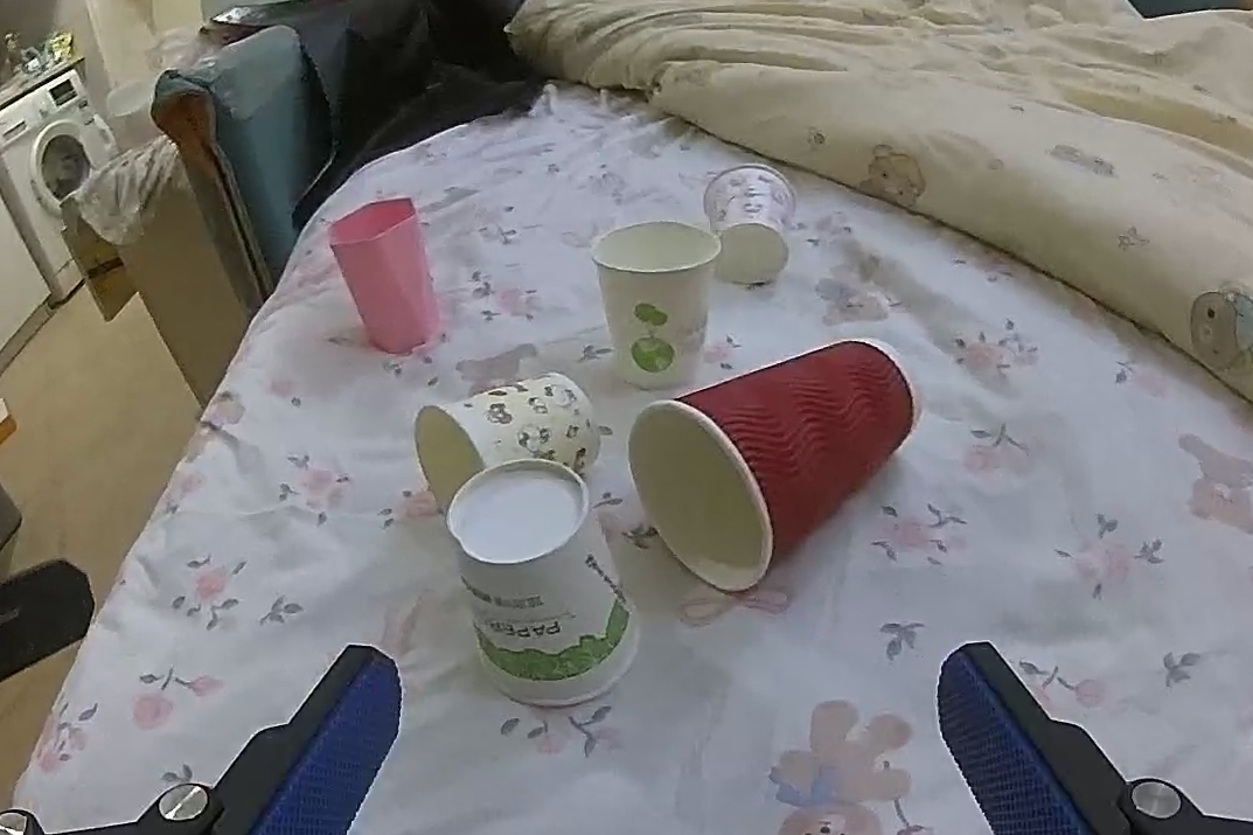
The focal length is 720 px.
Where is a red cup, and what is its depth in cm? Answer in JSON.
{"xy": [739, 465], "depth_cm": 26.3}
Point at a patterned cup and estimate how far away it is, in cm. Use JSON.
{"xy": [531, 418], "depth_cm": 32.2}
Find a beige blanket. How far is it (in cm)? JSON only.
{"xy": [1219, 175], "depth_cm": 43.2}
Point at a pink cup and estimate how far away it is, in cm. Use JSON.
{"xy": [376, 244], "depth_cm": 41.6}
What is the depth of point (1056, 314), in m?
0.412
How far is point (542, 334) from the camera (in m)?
0.466
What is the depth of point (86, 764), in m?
0.223
